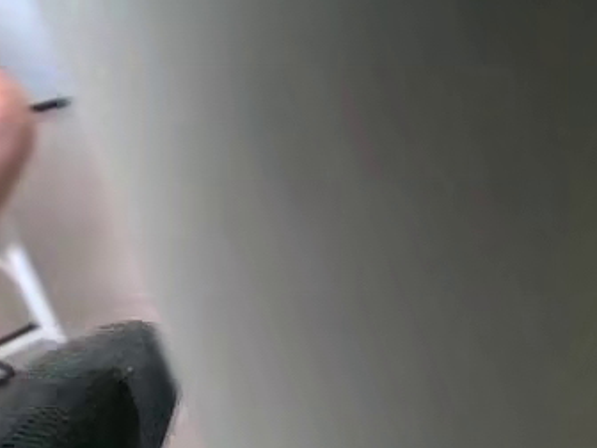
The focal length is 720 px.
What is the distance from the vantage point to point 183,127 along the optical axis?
4.7 cm

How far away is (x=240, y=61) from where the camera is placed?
1.73 inches

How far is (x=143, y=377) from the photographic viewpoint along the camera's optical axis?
0.082 metres

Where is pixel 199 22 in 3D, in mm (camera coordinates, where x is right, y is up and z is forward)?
(-6, 12, 44)

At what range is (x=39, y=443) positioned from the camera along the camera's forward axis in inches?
2.60

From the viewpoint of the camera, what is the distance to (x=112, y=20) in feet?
0.153

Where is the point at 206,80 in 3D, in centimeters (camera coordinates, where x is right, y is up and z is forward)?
(-0.6, 0.9, 4.5)

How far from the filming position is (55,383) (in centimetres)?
7.3

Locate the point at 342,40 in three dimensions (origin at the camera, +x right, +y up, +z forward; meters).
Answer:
(0.003, 0.011, 0.042)

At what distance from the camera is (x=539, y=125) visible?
4.3 centimetres

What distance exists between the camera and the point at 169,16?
0.146 ft

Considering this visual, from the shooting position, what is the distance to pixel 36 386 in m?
0.072

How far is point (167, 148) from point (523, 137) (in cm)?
2.3

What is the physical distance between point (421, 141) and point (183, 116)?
15 mm
